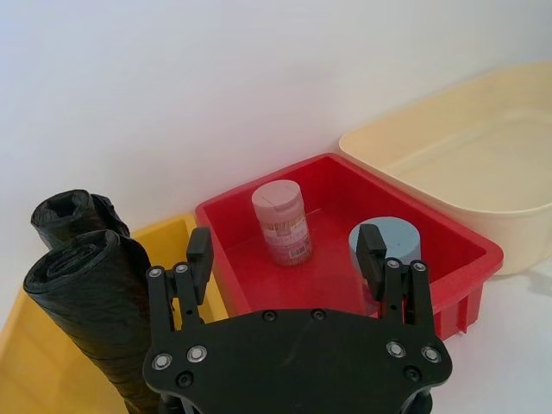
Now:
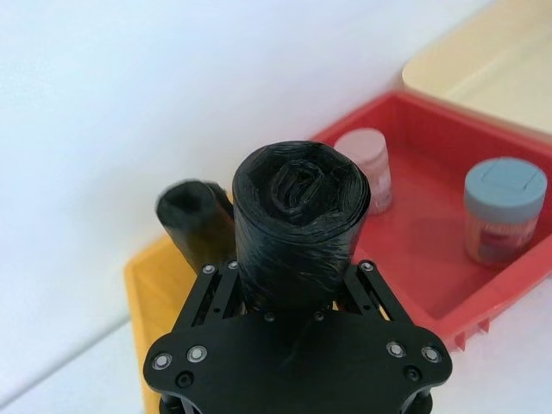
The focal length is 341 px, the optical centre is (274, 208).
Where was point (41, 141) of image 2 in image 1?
out of view
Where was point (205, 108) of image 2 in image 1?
[134, 138]
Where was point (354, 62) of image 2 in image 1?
[294, 123]
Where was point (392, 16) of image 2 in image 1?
[333, 89]
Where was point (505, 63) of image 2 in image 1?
[446, 148]
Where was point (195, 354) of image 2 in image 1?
on the gripper
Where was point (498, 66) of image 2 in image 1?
[439, 150]
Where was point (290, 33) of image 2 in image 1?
[228, 86]
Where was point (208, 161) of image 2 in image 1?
[131, 189]
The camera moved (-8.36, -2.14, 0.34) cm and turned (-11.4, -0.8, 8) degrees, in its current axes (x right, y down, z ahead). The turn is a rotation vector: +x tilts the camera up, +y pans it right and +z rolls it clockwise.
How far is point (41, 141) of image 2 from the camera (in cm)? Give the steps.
Same point in image 1: out of view, so can't triangulate
Depth by eye ≈ 25.4 cm
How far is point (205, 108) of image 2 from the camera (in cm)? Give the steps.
Same point in image 1: (134, 138)
Lens distortion: small
Without the rotation = (134, 138) rotated by (11.4, 0.8, -8) degrees = (118, 86)
Parallax in x = 118 − 205 = -87 px
Pixels from centre = 118 − 274 = -156 px
Depth = (focal length × move right − pixels from centre × move ahead) ÷ parallax = (341 × (-8.36) − (-156) × 0.34) ÷ (-87) = (-2850.76 − (-53.04)) ÷ (-87) = -2797.72 ÷ (-87) = 32.2 cm
